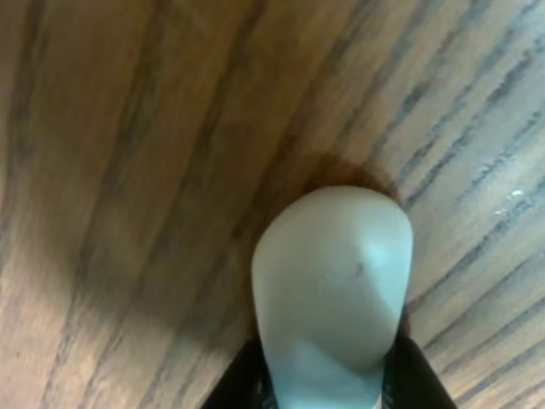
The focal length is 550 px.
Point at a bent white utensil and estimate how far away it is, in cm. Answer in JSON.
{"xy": [334, 247], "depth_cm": 7.4}
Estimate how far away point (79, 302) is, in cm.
8.8
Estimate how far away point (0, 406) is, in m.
0.11
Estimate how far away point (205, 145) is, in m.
0.07
